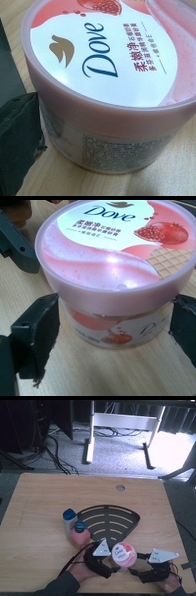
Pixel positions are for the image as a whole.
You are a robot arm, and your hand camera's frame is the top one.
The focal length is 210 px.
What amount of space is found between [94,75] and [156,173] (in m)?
0.081

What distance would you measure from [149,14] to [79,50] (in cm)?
4.6

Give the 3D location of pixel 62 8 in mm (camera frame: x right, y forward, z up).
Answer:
(-15, 93, 39)

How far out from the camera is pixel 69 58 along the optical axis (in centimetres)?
8.9

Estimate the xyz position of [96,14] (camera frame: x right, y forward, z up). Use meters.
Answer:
(-0.001, 0.107, 0.042)

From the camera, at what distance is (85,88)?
0.263 ft

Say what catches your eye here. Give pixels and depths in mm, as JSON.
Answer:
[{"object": "pink tub", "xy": [125, 73], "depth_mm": 85}]

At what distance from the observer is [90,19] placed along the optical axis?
104mm

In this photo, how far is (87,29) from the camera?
0.327ft

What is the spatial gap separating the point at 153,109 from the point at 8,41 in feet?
0.536

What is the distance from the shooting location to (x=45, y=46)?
0.082 meters

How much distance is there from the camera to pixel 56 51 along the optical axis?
9.0 centimetres

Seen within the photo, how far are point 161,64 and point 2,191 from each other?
7.5 centimetres

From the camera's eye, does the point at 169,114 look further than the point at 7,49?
No

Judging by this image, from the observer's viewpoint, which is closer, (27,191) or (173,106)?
(173,106)

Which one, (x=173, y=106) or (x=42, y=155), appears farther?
(x=42, y=155)

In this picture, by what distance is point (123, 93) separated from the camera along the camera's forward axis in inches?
3.14

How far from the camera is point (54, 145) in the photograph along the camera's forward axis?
135mm
